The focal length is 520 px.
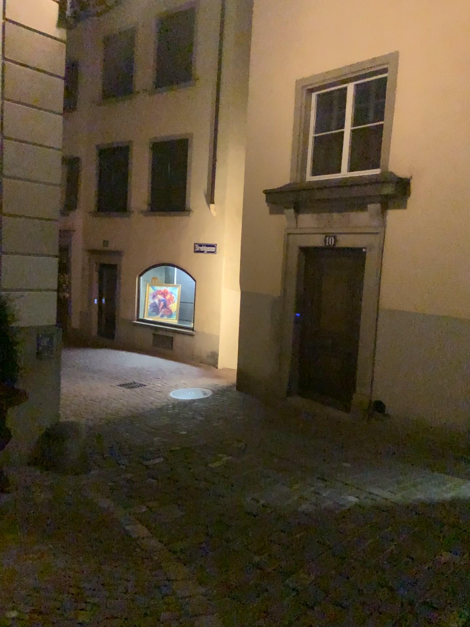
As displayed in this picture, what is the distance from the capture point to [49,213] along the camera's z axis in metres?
4.62

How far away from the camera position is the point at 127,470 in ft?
15.6

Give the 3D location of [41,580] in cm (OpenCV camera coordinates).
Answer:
(-104, 147, 281)

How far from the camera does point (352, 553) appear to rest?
337 centimetres

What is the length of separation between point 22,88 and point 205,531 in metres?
3.87

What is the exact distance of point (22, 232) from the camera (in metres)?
4.48

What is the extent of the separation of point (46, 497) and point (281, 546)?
1.82m

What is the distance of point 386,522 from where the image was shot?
12.6 feet

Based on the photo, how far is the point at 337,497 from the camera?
430 cm

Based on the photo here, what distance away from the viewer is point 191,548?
11.1 feet

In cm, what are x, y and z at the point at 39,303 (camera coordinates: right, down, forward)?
(-174, -3, 466)

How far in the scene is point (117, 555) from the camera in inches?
126

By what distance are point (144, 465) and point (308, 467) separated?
61.3 inches

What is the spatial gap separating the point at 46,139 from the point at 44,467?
289 cm

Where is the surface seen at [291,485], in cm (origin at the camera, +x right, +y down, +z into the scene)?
(50, 155, 455)

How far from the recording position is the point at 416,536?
3643mm
